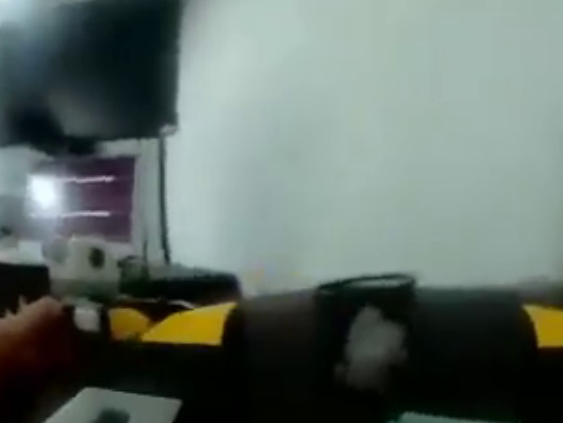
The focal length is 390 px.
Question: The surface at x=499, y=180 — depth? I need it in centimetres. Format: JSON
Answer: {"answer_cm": 63.3}

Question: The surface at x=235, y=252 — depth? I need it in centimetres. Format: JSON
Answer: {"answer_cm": 177.6}

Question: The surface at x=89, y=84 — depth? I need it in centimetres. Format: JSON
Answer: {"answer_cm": 89.6}

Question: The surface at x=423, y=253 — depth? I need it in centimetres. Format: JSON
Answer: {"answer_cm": 82.2}

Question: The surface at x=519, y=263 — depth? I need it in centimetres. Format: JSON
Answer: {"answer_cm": 61.5}

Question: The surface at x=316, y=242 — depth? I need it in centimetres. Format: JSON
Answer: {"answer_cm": 118.0}

